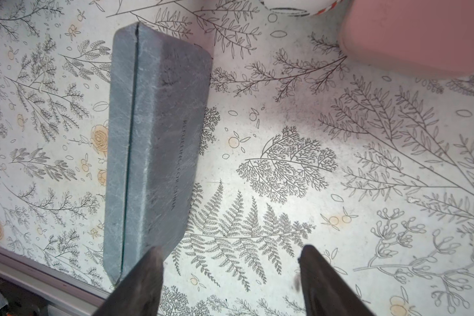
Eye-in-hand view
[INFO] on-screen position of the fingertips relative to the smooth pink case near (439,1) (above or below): below
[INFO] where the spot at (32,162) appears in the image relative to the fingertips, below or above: above
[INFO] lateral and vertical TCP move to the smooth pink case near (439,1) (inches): right by 4.3 / up by 3.8
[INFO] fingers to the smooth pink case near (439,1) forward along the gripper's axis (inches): 2.7
